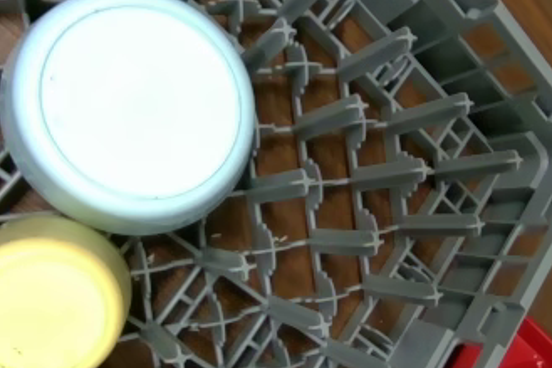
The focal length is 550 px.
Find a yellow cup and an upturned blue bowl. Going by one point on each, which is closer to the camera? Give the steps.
Yellow cup: pixel (42, 303), depth ~ 19.8 cm
Upturned blue bowl: pixel (128, 106), depth ~ 23.0 cm
Compare the depths: 19.8 < 23.0
Closer to the camera: yellow cup
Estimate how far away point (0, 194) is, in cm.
27.7
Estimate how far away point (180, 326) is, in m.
0.32
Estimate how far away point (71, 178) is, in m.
0.22
